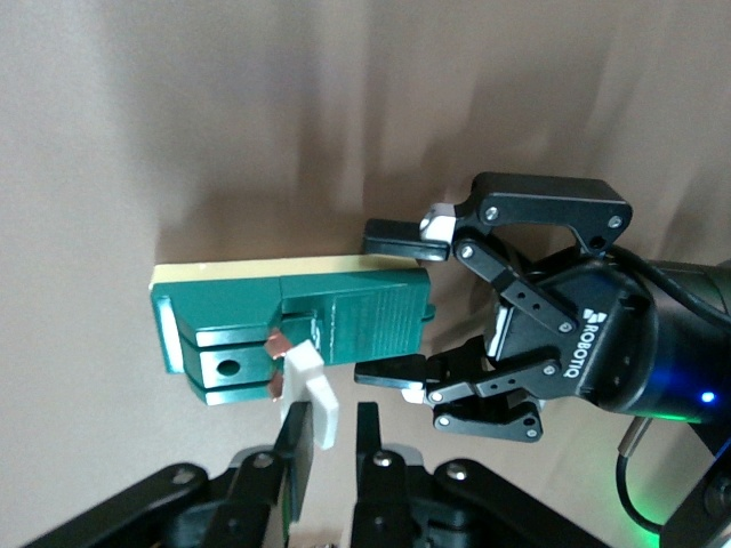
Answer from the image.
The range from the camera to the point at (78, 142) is 161 mm.
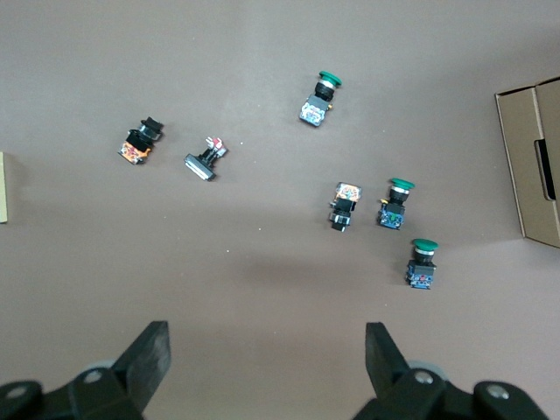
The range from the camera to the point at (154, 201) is 574 mm.
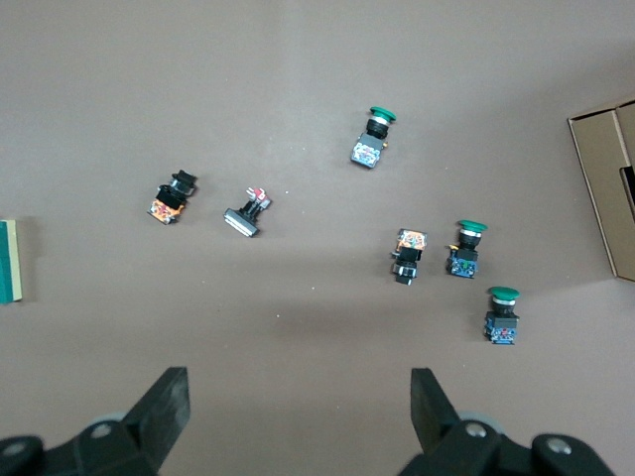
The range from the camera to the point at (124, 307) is 578 mm.
